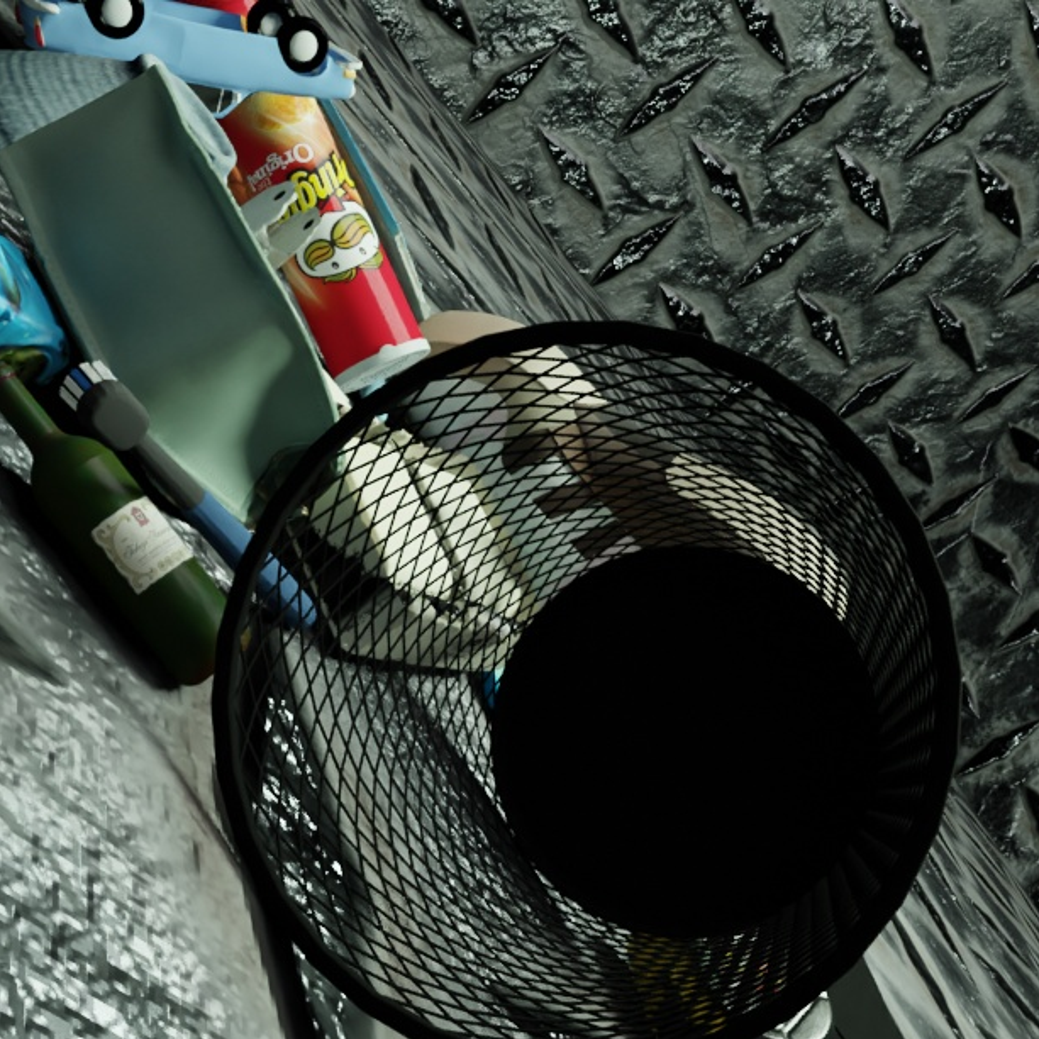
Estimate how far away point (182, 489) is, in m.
0.441
